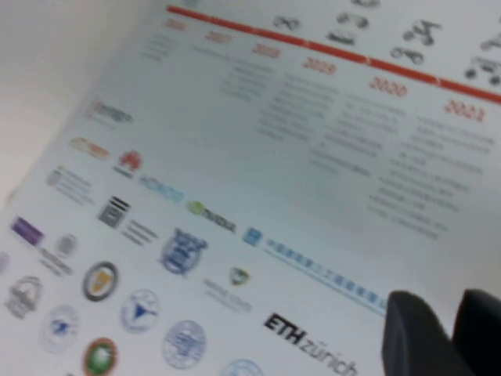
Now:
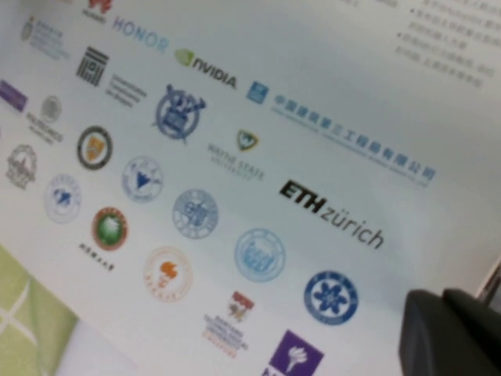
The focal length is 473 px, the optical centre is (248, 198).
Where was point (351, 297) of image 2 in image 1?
out of view
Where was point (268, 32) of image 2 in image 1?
[282, 197]
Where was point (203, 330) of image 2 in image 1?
out of view
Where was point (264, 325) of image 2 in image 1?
out of view
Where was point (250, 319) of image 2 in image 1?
out of view
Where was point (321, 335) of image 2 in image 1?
out of view
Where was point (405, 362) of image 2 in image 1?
on the gripper
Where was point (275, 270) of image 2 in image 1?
out of view
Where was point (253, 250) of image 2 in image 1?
out of view
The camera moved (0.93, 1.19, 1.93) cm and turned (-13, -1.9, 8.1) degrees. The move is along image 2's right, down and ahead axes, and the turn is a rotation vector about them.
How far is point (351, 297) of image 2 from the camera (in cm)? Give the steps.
Match in image 1: out of view, so can't triangulate
Estimated depth ≈ 14.4 cm
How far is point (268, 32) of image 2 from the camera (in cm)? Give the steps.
Match in image 1: (282, 197)
Lens distortion: small
Without the rotation = (282, 197) rotated by (13, 1.9, -8.1) degrees = (291, 82)
Shift in y = 82 - 32 = 50 px
Pixels from centre = 82 - 198 = -116 px
Depth = (focal length * move down - pixels from centre * move ahead) / shift = (473 * 1.19 - (-116) * 1.93) / 50 = (562.87 - (-223.88)) / 50 = 786.75 / 50 = 15.7 cm
